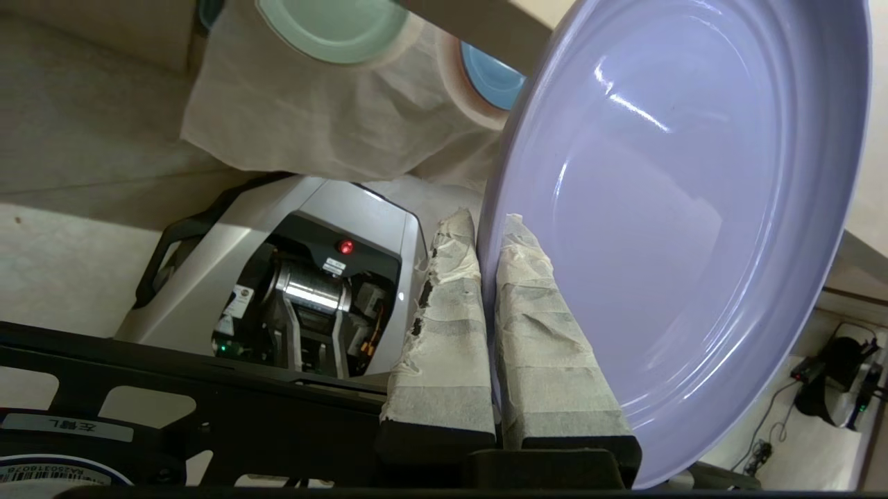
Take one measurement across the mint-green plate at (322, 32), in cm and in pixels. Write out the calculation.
Physical size ≈ 15.3 cm
Edge pixels: (277, 32), (399, 32)
Size in pixels = 399 − 277 = 122 px
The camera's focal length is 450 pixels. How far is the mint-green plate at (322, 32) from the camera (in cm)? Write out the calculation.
Distance from the camera = focal length × physical size ÷ size in pixels = 450 × 15.3 ÷ 122 = 56.4 cm
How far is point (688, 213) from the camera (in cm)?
18.4
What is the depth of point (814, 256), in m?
0.191
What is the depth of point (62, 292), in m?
0.869
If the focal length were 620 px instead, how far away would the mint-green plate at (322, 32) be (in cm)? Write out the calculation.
Distance from the camera = focal length × physical size ÷ size in pixels = 620 × 15.3 ÷ 122 = 77.8 cm
